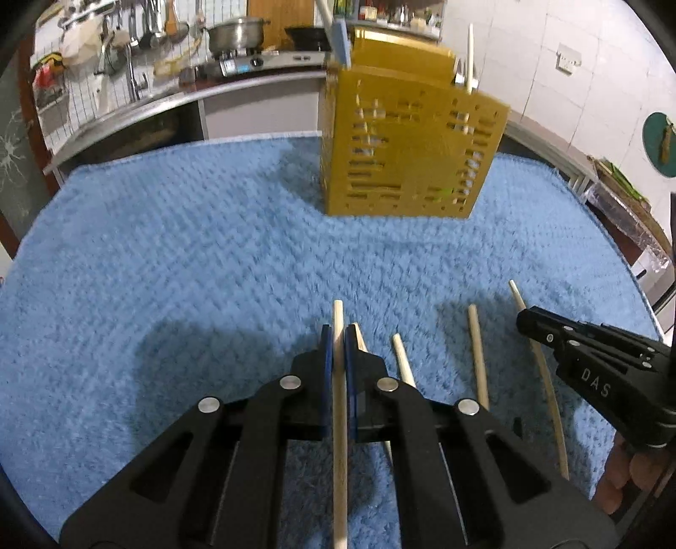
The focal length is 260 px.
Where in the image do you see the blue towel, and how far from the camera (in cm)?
(190,253), 18.6 cm

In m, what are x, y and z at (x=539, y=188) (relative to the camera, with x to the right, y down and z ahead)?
(0.361, -0.145, 0.347)

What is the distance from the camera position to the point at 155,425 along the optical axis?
102 mm

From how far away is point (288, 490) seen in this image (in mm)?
94

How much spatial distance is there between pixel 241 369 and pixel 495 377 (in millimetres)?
161

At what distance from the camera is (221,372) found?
0.132 metres

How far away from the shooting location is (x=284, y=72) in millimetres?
796

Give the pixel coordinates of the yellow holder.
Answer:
(405, 156)

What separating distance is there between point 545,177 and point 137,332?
26.12 inches

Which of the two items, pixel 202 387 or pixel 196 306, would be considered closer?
pixel 202 387

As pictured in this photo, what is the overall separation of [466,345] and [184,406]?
0.592 ft

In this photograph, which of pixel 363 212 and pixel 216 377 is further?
pixel 363 212

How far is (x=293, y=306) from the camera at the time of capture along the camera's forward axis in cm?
16.6

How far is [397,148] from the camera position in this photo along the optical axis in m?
0.183

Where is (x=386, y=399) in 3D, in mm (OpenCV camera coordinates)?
(14, 38, 69)

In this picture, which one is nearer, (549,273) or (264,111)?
(549,273)

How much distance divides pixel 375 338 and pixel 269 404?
0.331 ft

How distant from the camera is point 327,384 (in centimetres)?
7.8

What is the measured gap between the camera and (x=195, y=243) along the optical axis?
194 mm
